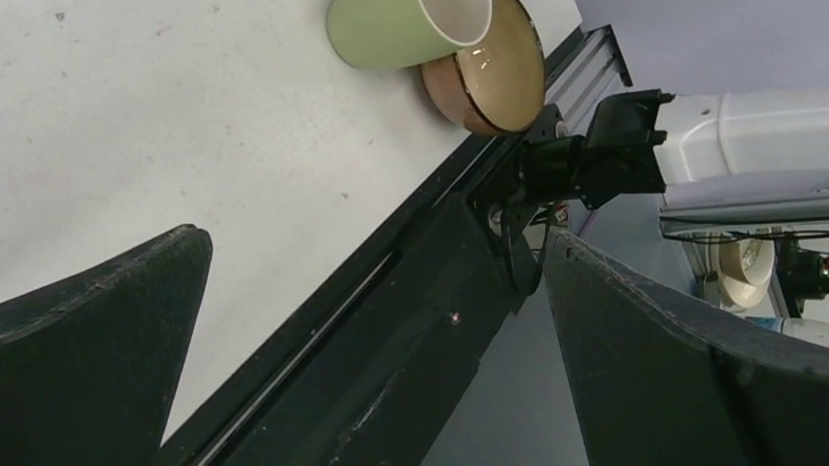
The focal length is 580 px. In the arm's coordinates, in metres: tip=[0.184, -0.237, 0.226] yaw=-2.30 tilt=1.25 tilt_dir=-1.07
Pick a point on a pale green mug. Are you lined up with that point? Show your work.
Pale green mug: pixel (411, 9)
Spot straight below the gripper: (92, 273)
Gap right in the image ≈ 0.138 m
Gap up in the image ≈ 0.166 m
Image right, in the arm's axes = (cos(yaw), sin(yaw)) = (cos(-2.30), sin(-2.30)) = (-0.666, -0.746)
Image up, in the arm's axes = (-sin(yaw), cos(yaw)) = (0.746, -0.666)
Move = gap right × image right + gap up × image up = 0.138 × (-0.666, -0.746) + 0.166 × (0.746, -0.666) = (0.032, -0.214) m
Target = tip + move = (0.184, -0.237) + (0.032, -0.214) = (0.216, -0.451) m
Length of the move = √(0.032² + (-0.214)²) = 0.216 m
Lined up (within 0.02 m)? 0.216 ≥ 0.02, so no
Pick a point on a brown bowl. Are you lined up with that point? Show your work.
Brown bowl: pixel (485, 83)
Spot straight below the gripper: (92, 273)
Gap right in the image ≈ 0.292 m
Gap up in the image ≈ 0.178 m
Image right, in the arm's axes = (cos(yaw), sin(yaw)) = (cos(-2.30), sin(-2.30)) = (-0.666, -0.746)
Image up, in the arm's axes = (-sin(yaw), cos(yaw)) = (0.746, -0.666)
Move = gap right × image right + gap up × image up = 0.292 × (-0.666, -0.746) + 0.178 × (0.746, -0.666) = (-0.062, -0.336) m
Target = tip + move = (0.184, -0.237) + (-0.062, -0.336) = (0.122, -0.573) m
Length of the move = √((-0.062)² + (-0.336)²) = 0.342 m
Lined up (within 0.02 m)? 0.342 ≥ 0.02, so no
